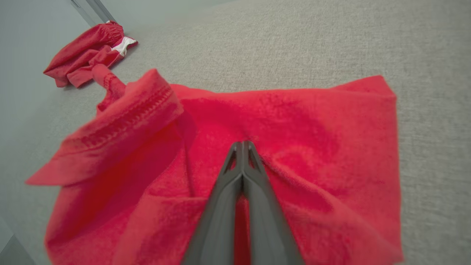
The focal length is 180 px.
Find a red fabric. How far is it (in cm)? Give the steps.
Location: (87, 52)
Opposite edges: (53, 78), (123, 32)
Span in pixels = √((123 - 53)² + (78 - 32)²) = 84 px
Actual span ≈ 14.2 cm
Depth = focal length × actual span / span in pixels = 180 × 14.2 / 84 = 30.4 cm
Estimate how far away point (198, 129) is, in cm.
14.2
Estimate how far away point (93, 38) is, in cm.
30.7
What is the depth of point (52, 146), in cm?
23.9
